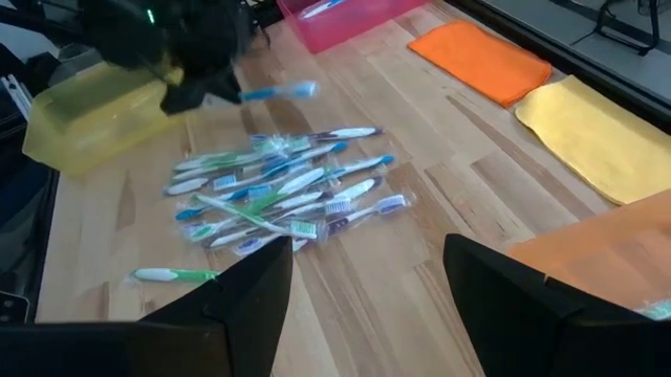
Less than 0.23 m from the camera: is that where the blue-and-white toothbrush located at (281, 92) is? nope
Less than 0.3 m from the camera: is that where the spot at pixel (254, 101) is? nope
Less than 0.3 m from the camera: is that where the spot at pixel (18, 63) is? nope
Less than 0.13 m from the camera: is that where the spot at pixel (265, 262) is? yep
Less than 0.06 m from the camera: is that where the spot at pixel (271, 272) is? nope
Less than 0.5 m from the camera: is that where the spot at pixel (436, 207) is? yep
